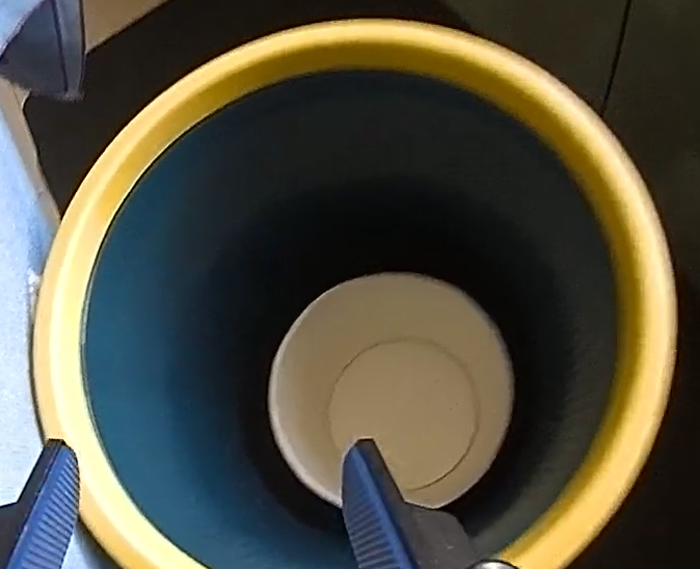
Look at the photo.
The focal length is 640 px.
**hey which is further back, the surface at (458, 359) or the surface at (166, 170)**
the surface at (458, 359)

**the depth at the surface at (428, 351)? Spell it out.**
three hundred forty-two millimetres

**Tell me how far into the scene the surface at (691, 382) sits, measured from the camera. Spell it out.**
seven hundred fifty-seven millimetres

**How far do you reckon the surface at (691, 382) is from the surface at (166, 170)? Spell it out.**
seven hundred fifty-three millimetres

**How far does the camera sit from the surface at (278, 56)? Spell it out.**
two hundred forty-nine millimetres

**Determine the distance from the surface at (428, 351) to the surface at (278, 56). Spell it out.**
one hundred seventy-three millimetres

**Which one is deeper in the image, the surface at (414, 341) or the surface at (8, 437)?**
the surface at (414, 341)

